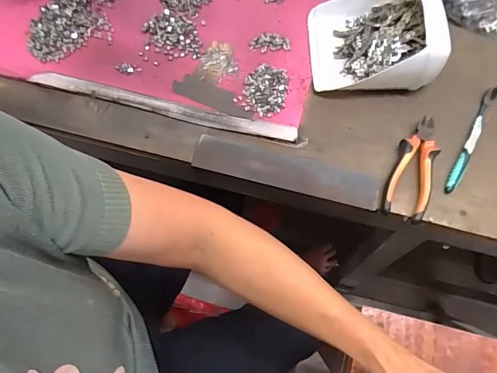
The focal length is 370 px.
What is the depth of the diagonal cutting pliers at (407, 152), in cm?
49.1
